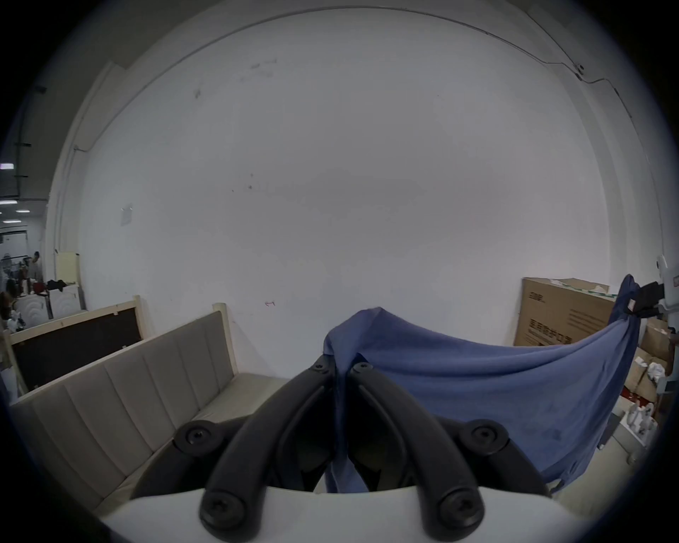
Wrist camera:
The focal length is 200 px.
Report the depth value at pixel (433,327). I need it in centimetres. Answer: The camera is 82.8 cm from pixel (433,327).
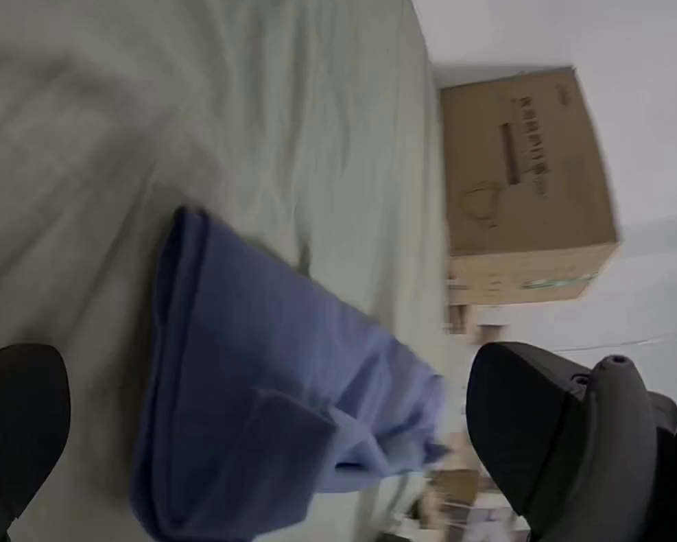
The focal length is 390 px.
Report the depth value at pixel (339,12). I need it in centimetres. Answer: The camera is 26.9 cm from pixel (339,12).
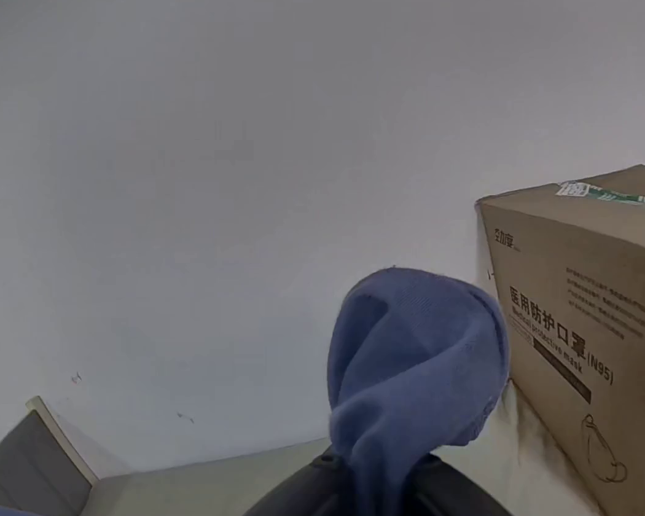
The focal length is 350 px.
Report the depth value at pixel (445,176). I need it in centimetres. Answer: The camera is 75.8 cm from pixel (445,176).
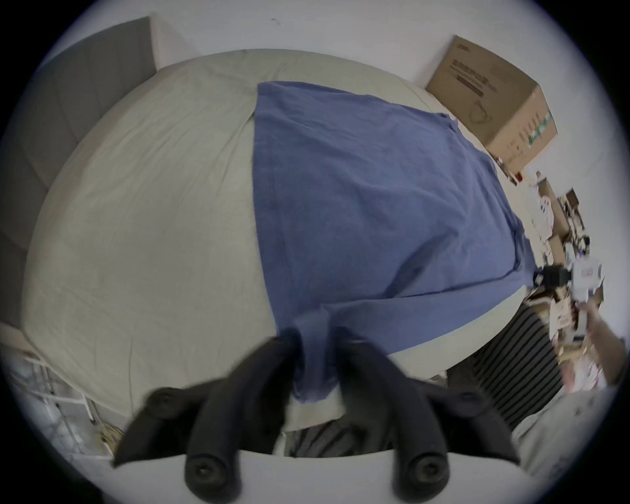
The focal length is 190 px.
Report the depth value at pixel (235,158). I need it in centimetres. Answer: The camera is 17.2 cm from pixel (235,158).
